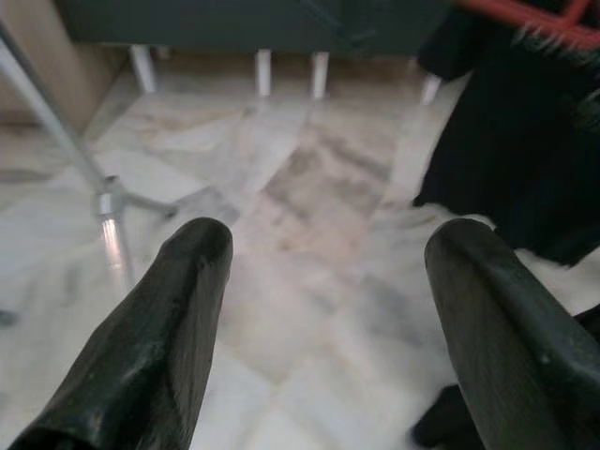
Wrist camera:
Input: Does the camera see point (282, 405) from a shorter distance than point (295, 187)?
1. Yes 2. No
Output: 1
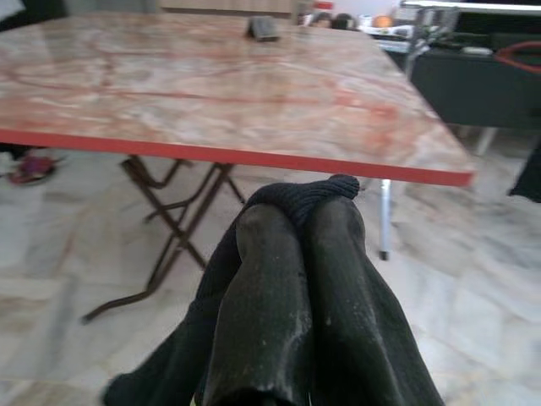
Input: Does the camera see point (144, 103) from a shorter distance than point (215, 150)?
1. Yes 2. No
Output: 2
